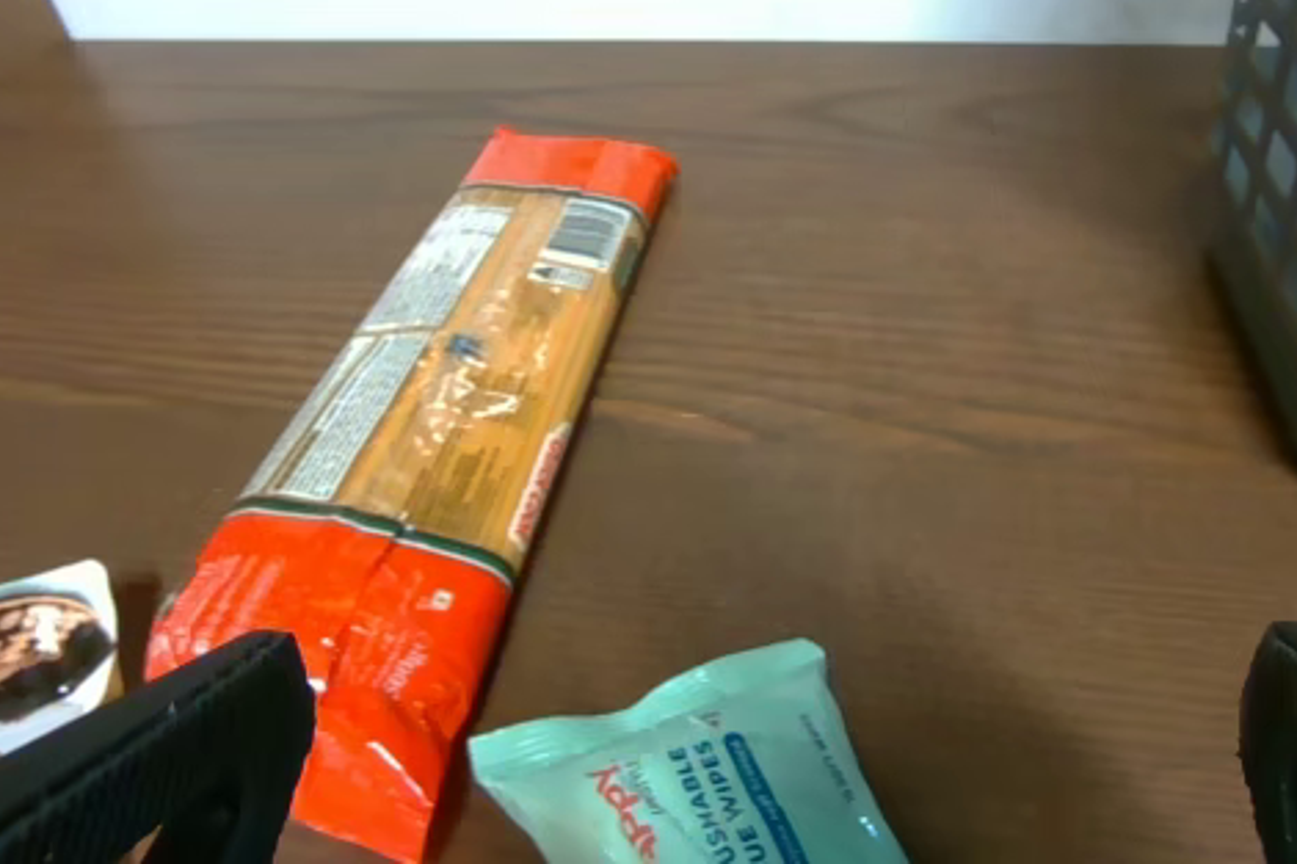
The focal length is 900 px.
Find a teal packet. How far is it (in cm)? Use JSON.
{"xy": [710, 779], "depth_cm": 17.9}
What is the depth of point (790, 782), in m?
0.182
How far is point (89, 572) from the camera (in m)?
0.245
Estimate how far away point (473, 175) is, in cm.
39.2
